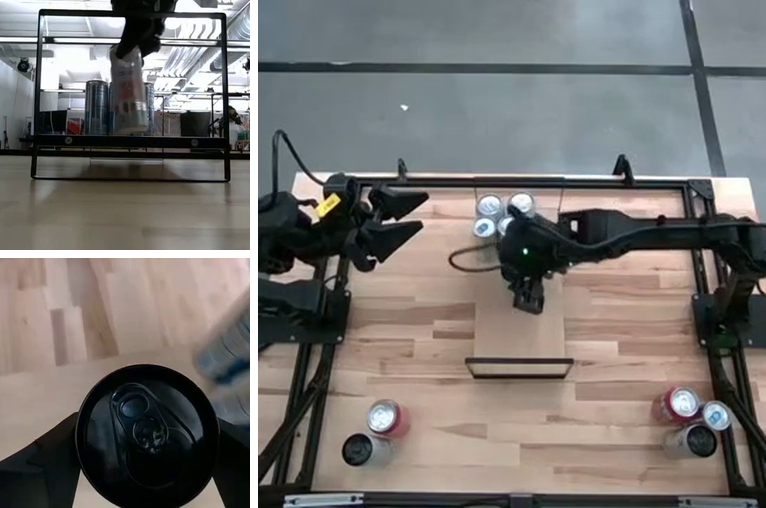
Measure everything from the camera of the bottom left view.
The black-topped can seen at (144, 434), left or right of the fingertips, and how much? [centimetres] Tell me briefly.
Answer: Something like 0.4 cm left.
